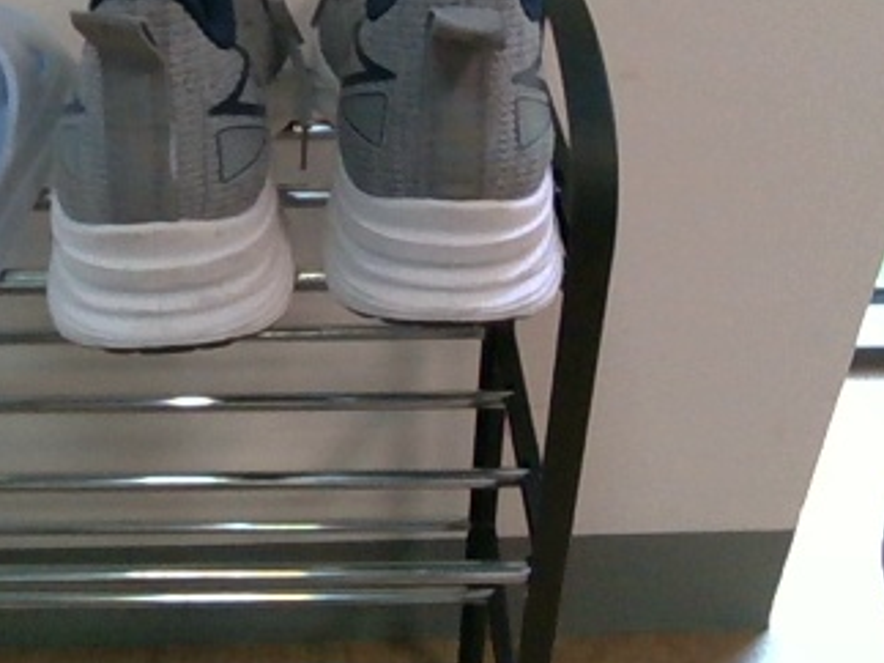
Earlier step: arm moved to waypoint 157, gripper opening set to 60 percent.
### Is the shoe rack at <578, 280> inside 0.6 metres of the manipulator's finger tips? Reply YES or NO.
YES

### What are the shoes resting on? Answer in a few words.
A rack with shiny metal bars

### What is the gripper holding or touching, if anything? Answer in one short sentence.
No gripper is visible in the photo, and nothing can be seen being held.

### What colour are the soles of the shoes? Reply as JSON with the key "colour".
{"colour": "white"}

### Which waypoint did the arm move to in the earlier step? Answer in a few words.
Waypoint 157

